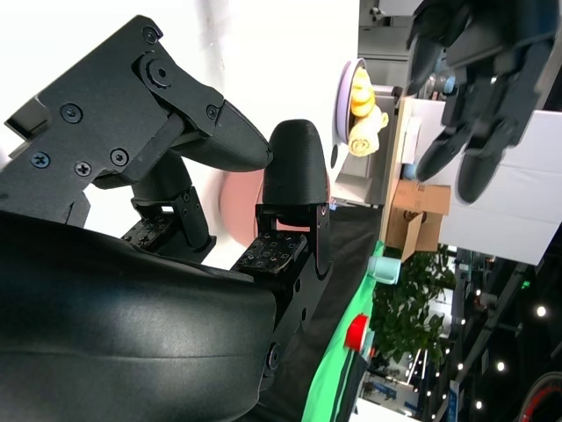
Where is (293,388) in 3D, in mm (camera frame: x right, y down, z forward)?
(24, 411, 811)

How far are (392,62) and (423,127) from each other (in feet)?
1.204

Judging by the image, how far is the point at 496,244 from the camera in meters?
2.130

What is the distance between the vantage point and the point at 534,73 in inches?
9.23

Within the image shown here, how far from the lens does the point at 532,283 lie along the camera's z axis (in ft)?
13.527

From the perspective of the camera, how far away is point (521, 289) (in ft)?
13.792

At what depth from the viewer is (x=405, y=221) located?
1884mm

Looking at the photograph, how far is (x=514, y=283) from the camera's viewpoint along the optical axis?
13.858 ft

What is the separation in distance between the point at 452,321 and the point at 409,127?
4106 mm

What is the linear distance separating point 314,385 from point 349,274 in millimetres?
309

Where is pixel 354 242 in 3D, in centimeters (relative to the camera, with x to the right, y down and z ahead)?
(21.4, 8.6, 104.8)

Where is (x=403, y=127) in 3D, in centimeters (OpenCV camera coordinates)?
(56.0, -40.3, 161.2)

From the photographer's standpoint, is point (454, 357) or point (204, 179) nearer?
point (204, 179)

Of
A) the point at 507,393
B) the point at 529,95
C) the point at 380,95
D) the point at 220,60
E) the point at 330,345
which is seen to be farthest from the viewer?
the point at 507,393

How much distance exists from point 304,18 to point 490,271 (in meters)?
5.035

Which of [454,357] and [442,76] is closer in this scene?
[442,76]

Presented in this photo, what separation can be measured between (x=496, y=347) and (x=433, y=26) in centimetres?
558.9

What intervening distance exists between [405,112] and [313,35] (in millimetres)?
1191

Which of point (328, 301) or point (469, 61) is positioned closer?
point (469, 61)

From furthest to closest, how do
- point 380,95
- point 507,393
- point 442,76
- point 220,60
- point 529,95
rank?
point 507,393 > point 442,76 > point 380,95 > point 220,60 > point 529,95

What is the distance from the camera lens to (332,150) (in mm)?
765

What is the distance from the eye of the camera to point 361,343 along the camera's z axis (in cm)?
96.8

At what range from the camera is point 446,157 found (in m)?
0.266
